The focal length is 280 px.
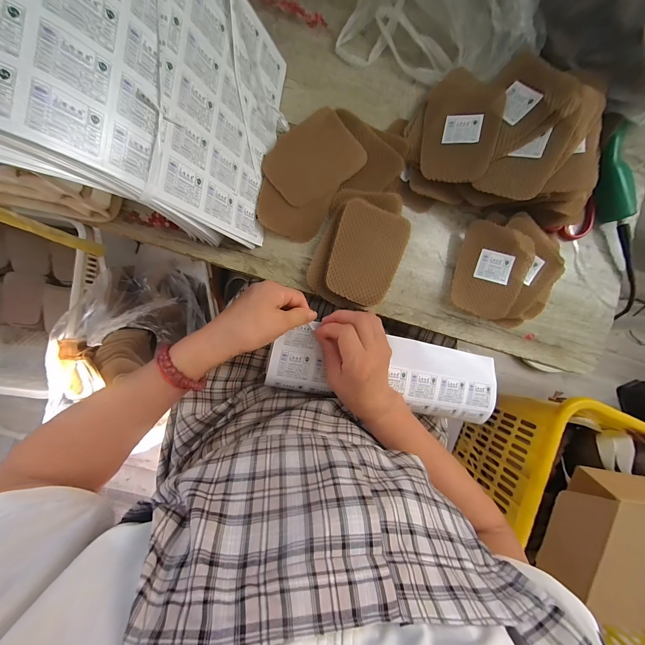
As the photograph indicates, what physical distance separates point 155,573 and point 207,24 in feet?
1.482

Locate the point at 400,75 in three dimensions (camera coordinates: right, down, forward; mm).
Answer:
(113, -359, 406)

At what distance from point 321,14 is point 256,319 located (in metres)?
0.458

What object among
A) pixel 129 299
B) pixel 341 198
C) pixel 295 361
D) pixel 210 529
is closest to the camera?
pixel 210 529

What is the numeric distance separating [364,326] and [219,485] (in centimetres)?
19.1

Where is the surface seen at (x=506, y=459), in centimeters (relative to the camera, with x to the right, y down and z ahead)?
(47.3, 35.3, 71.9)

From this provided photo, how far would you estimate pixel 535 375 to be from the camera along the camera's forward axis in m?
1.050

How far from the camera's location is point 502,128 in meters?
0.364

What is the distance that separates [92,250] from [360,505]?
0.641 m

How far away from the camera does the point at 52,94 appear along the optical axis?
0.192m

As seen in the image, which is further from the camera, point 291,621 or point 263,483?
point 263,483

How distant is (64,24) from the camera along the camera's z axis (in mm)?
194

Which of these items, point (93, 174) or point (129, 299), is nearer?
point (93, 174)

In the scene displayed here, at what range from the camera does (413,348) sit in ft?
1.282

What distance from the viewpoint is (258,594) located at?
0.489ft

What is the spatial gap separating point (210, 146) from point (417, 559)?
1.333 ft

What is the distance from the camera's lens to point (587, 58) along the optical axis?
14.44 inches

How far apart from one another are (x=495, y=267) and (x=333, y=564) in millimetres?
397

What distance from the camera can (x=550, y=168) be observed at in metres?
0.344

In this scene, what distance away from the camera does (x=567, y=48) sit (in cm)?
37.6

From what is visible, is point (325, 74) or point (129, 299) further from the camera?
point (129, 299)

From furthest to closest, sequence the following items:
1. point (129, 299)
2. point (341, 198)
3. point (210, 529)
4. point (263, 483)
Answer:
point (129, 299), point (341, 198), point (263, 483), point (210, 529)

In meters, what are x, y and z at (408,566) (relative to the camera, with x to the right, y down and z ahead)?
(0.055, 0.158, 0.181)
